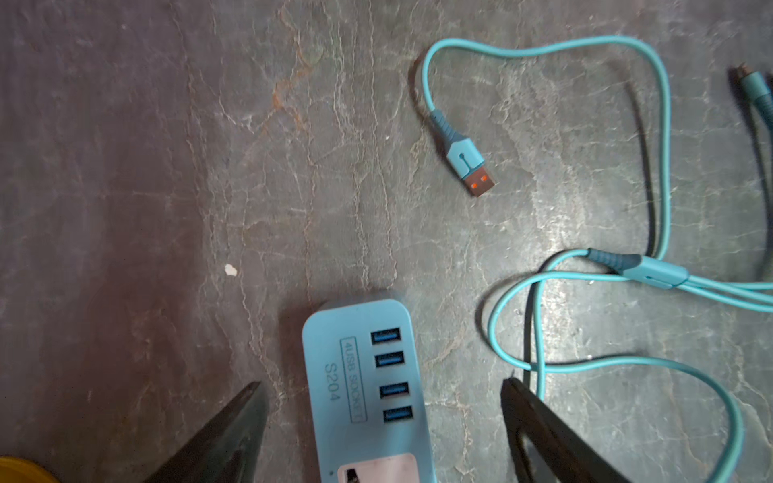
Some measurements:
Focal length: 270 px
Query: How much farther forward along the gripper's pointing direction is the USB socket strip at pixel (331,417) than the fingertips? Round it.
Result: 0.01 meters
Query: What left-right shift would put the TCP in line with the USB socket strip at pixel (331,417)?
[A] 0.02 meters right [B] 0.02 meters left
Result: B
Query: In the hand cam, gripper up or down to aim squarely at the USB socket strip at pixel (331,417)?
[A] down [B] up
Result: A
